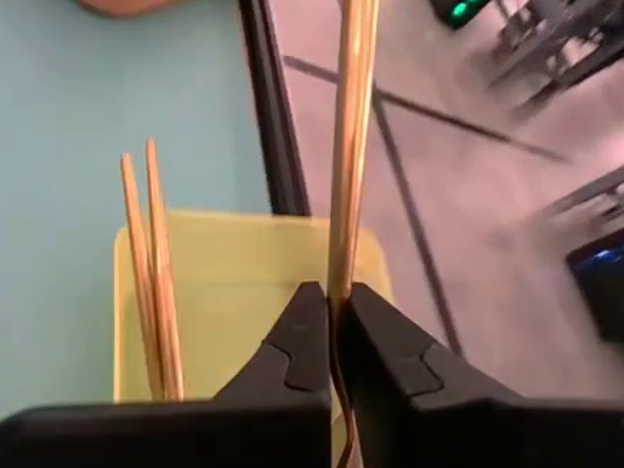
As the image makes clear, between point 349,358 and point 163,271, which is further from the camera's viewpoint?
point 163,271

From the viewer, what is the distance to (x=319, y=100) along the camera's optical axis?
1811mm

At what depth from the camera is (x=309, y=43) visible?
1975 mm

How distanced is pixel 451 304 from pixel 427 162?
0.675 meters

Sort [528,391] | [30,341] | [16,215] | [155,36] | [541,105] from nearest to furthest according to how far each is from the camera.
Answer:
1. [30,341]
2. [16,215]
3. [155,36]
4. [528,391]
5. [541,105]

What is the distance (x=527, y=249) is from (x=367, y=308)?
2367mm

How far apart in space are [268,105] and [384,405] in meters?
0.318

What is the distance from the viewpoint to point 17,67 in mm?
265

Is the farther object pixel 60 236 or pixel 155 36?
pixel 155 36

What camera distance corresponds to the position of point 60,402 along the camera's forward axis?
0.670ft

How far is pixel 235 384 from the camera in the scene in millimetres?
63

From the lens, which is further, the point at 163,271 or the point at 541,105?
the point at 541,105

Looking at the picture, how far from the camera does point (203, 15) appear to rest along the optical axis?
1.259 ft

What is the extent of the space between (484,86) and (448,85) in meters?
0.421

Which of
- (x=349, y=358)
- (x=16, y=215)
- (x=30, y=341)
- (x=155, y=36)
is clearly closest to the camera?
(x=349, y=358)

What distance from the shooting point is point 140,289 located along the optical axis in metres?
0.183

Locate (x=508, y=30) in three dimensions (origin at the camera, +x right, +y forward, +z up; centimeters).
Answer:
(131.8, 319.8, 136.6)

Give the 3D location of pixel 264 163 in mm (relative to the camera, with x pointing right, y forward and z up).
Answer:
(-36, 344, 52)

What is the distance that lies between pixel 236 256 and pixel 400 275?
56.58 inches

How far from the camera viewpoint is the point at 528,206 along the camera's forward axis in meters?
2.447

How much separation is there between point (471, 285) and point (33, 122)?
5.871ft

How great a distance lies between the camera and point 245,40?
0.398 metres

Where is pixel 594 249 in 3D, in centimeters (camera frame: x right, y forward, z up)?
(138.9, 236.6, -7.8)
